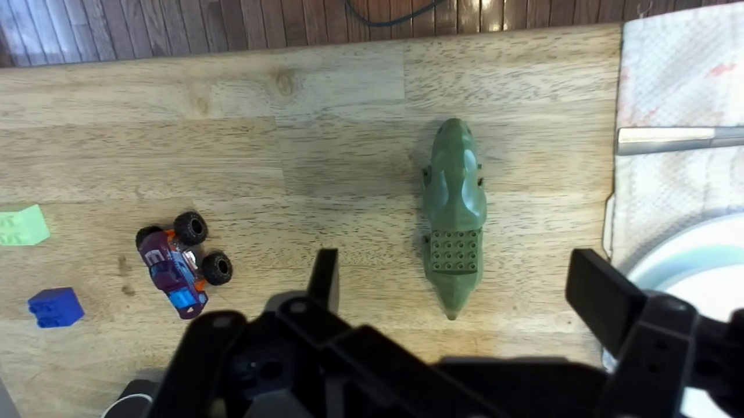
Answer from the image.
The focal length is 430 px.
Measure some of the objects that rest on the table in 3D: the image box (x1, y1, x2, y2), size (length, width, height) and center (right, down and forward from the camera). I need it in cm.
green toy crocodile: [423, 118, 487, 320], [13.8, 3.9, 5.4], [5.8, 0.6, 30.3] cm

